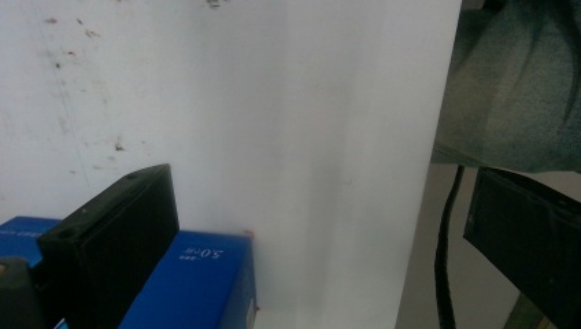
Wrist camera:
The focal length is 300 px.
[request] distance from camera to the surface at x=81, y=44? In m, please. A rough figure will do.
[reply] 0.22 meters
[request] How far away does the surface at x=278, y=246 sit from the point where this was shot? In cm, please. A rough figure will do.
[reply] 28 centimeters
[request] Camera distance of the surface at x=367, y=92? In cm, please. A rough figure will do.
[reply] 22 centimeters
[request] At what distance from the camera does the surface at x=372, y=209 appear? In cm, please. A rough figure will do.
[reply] 25 centimeters
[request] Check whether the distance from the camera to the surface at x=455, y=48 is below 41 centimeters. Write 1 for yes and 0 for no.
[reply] 1
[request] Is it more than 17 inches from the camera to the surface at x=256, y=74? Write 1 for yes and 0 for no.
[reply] 0
